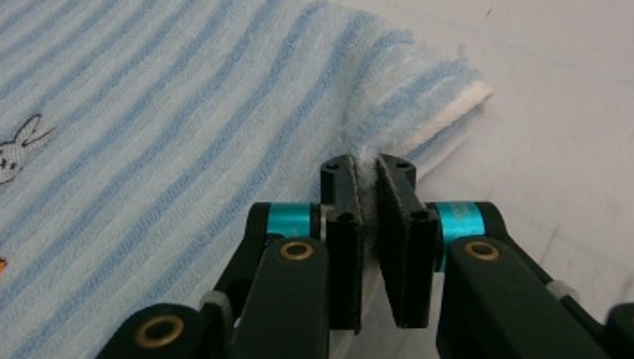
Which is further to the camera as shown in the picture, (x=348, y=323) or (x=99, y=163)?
(x=99, y=163)

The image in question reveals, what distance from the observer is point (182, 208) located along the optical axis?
126 mm

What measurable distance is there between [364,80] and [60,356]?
0.12 meters

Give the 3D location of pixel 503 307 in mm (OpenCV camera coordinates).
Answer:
(26, 18, 55)

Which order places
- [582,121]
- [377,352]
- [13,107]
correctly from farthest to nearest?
1. [13,107]
2. [582,121]
3. [377,352]

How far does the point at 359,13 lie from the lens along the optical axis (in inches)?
5.53

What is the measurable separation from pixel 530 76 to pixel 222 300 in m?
0.12

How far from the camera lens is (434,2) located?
0.505 ft

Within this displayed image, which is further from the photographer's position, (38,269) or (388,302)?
(38,269)

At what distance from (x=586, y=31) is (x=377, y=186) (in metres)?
0.11

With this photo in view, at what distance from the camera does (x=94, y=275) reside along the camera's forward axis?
0.396ft

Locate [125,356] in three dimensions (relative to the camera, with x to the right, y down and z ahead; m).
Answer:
(-0.025, 0.023, 0.051)

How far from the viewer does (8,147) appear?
0.15 metres

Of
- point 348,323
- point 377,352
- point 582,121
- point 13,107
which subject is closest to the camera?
point 348,323

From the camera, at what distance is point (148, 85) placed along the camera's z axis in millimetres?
153

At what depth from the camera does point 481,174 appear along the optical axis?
0.12m

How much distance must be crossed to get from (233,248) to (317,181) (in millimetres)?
33

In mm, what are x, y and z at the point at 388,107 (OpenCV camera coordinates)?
(18, -18, 100)

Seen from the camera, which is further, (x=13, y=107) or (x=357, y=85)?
(x=13, y=107)

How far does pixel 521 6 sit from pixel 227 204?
0.432ft

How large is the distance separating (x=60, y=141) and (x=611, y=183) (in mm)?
186

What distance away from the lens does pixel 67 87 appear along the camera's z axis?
0.525 feet

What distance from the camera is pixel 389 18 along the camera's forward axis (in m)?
0.15
